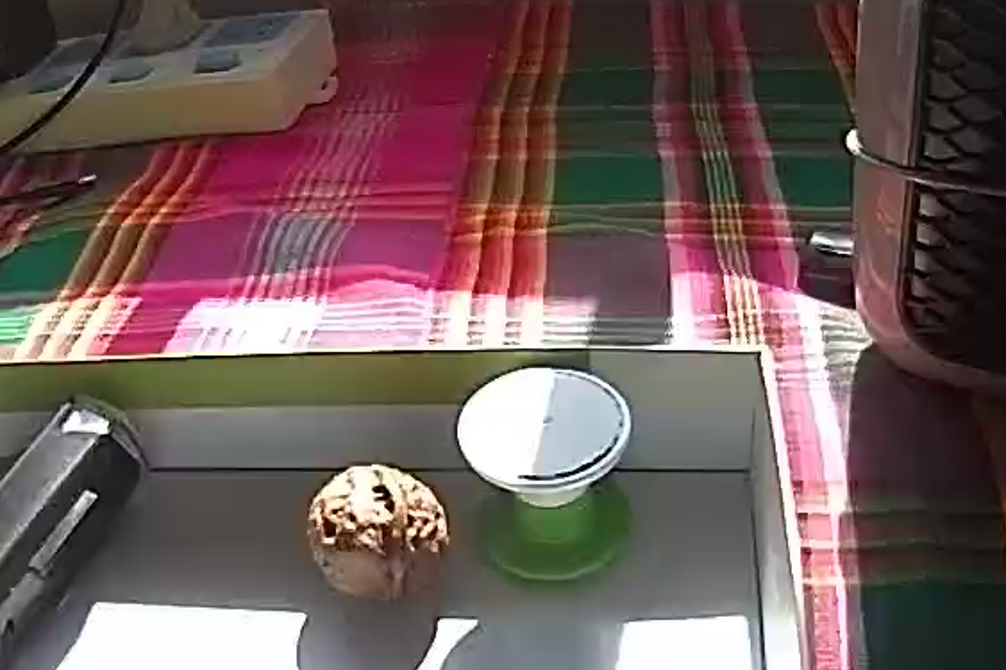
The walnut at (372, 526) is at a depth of 21.7 centimetres.
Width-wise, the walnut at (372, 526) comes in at 2.7 centimetres.
